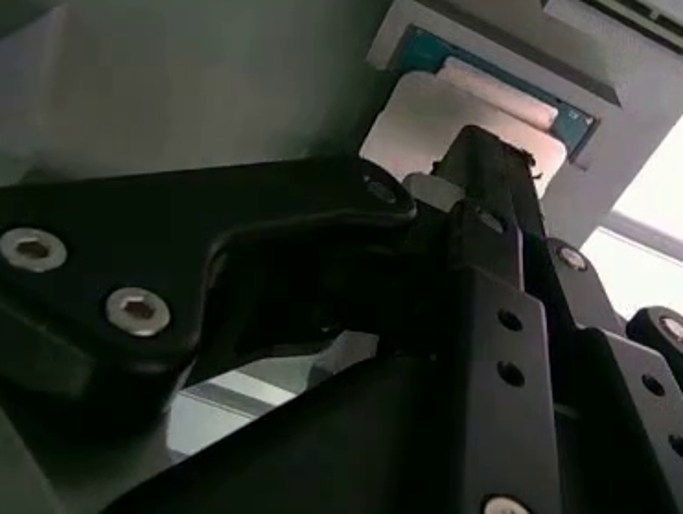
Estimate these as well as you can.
From this vantage point, how far off is the surface at (612, 46)? Roughly is fine.
roughly 16 cm

Has the surface at (129, 166) got more than 9 cm of space between it and the camera?
yes

distance from camera to the surface at (6, 376)? Roughly is fine.
roughly 7 cm

For my depth test, please say which of the surface at (532, 231) and the surface at (70, 500) is the farther object.
the surface at (532, 231)

Checking: how far is the surface at (11, 402) from my camera right now? Roughly is fine.
roughly 7 cm

